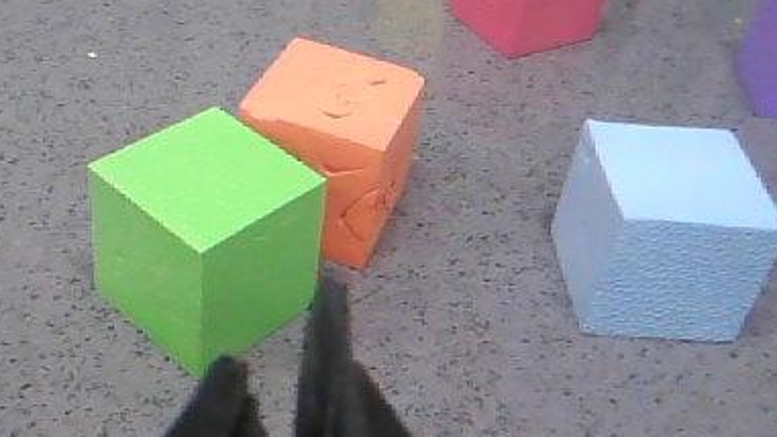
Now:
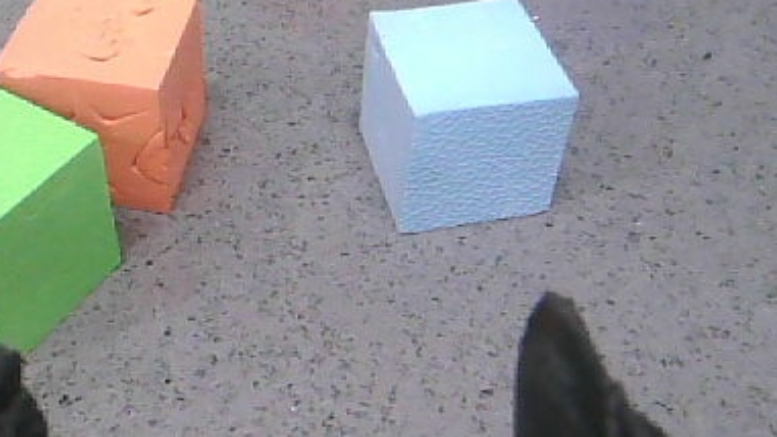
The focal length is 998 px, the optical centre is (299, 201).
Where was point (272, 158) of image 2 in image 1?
[463, 240]
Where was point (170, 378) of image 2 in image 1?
hidden
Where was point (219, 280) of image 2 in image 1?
[402, 339]
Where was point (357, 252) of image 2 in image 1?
[538, 341]
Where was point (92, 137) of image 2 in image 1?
[321, 180]
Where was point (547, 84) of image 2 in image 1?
[758, 215]
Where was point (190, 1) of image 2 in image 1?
[420, 80]
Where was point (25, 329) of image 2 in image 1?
[225, 343]
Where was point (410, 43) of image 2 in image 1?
[624, 154]
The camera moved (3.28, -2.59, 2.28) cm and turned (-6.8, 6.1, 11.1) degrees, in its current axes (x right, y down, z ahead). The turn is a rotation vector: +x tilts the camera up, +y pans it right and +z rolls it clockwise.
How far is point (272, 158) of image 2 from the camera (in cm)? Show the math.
Same point in image 1: (463, 240)
Lens distortion: small
Corrected for the turn = (463, 240) rotated by (6.8, -6.1, -11.1) degrees = (349, 100)
Parallax in x = 349 - 272 = 77 px
Pixels from centre = 349 - 299 = 50 px
Depth = (focal length * move right - pixels from centre * move ahead) / parallax = (998 * 3.28 - 50 * 2.28) / 77 = (3273.44 - 114) / 77 = 3159.44 / 77 = 41.0 cm
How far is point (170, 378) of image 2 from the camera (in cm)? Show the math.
Same point in image 1: hidden, so can't triangulate
Depth by eye ≈ 33.1 cm
